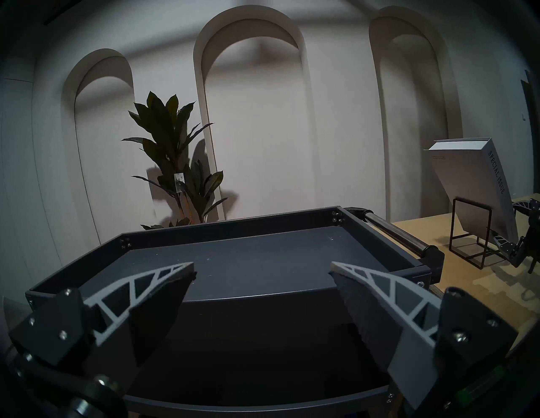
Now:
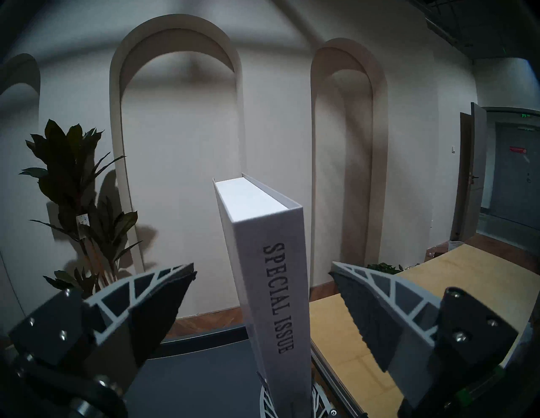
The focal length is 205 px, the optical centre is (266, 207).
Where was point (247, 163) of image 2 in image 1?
[316, 125]
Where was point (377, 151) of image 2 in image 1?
[451, 111]
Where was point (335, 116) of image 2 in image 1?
[401, 78]
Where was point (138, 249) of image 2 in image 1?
[222, 209]
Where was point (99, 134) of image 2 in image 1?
[191, 105]
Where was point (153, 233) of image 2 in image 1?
[234, 197]
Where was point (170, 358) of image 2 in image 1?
[251, 236]
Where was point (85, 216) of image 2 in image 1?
[181, 174]
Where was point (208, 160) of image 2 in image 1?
[280, 129]
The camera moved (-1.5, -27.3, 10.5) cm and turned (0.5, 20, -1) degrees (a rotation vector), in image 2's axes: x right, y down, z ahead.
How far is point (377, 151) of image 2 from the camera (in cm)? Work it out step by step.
Same point in image 1: (451, 111)
Lens distortion: too large to triangulate
Estimated depth ≈ 183.7 cm
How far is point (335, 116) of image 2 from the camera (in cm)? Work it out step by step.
Same point in image 1: (401, 78)
Lens distortion: too large to triangulate
Estimated depth ≈ 172.1 cm
